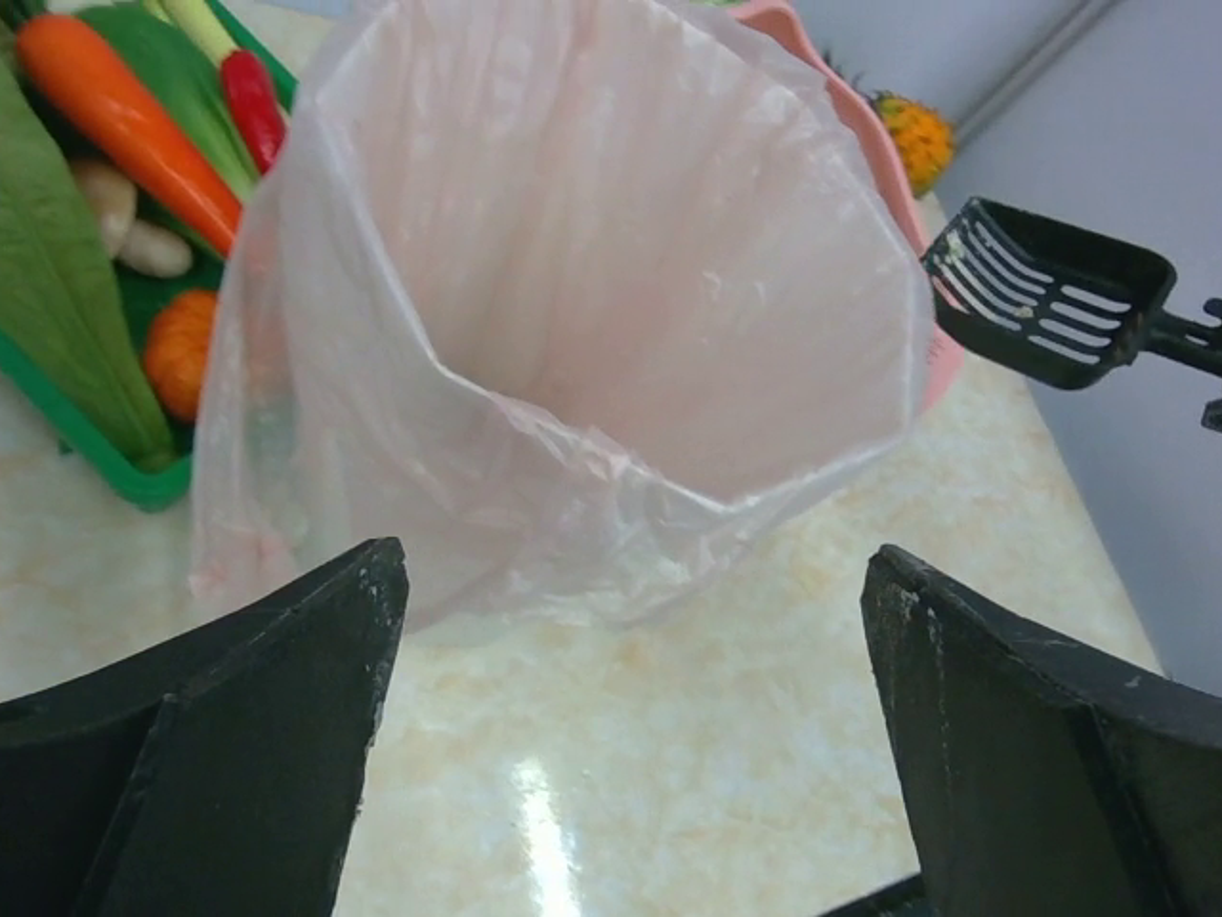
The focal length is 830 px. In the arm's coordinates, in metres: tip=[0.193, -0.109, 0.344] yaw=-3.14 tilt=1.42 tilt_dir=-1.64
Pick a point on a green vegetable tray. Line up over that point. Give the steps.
Green vegetable tray: at (149, 488)
Where the gripper would land: (330, 805)
Error right in the image ~ -0.113 m
Error up in the image ~ 0.120 m
Image right, in the arm's axes = (cos(yaw), sin(yaw)) = (cos(-3.14), sin(-3.14)) = (-1.000, -0.002)
Image up, in the arm's axes = (-sin(yaw), cos(yaw)) = (0.002, -1.000)
Move = error right * image right + error up * image up = -0.113 * (-1.000, -0.002) + 0.120 * (0.002, -1.000) = (0.113, -0.120) m
Goal = tip + move = (0.193, -0.109) + (0.113, -0.120) = (0.306, -0.229) m
Distance to move = sqrt(0.113**2 + (-0.120)**2) = 0.165 m
Lined up already (within 0.02 m)? 0.165 >= 0.02, so no
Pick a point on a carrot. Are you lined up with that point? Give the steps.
Carrot: at (75, 67)
Where the gripper would land: (330, 805)
Error right in the image ~ -0.197 m
Error up in the image ~ 0.314 m
Image right, in the arm's axes = (cos(yaw), sin(yaw)) = (cos(-3.14), sin(-3.14)) = (-1.000, -0.002)
Image up, in the arm's axes = (-sin(yaw), cos(yaw)) = (0.002, -1.000)
Move = error right * image right + error up * image up = -0.197 * (-1.000, -0.002) + 0.314 * (0.002, -1.000) = (0.198, -0.314) m
Goal = tip + move = (0.193, -0.109) + (0.198, -0.314) = (0.391, -0.423) m
Distance to move = sqrt(0.198**2 + (-0.314)**2) = 0.371 m
Lined up (within 0.02 m)? 0.371 >= 0.02, so no
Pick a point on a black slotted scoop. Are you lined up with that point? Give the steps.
Black slotted scoop: at (1049, 291)
Where the gripper would land: (330, 805)
Error right in the image ~ 0.266 m
Error up in the image ~ 0.223 m
Image right, in the arm's axes = (cos(yaw), sin(yaw)) = (cos(-3.14), sin(-3.14)) = (-1.000, -0.002)
Image up, in the arm's axes = (-sin(yaw), cos(yaw)) = (0.002, -1.000)
Move = error right * image right + error up * image up = 0.266 * (-1.000, -0.002) + 0.223 * (0.002, -1.000) = (-0.266, -0.224) m
Goal = tip + move = (0.193, -0.109) + (-0.266, -0.224) = (-0.073, -0.333) m
Distance to move = sqrt((-0.266)**2 + (-0.224)**2) = 0.348 m
Lined up (within 0.02 m)? 0.348 >= 0.02, so no
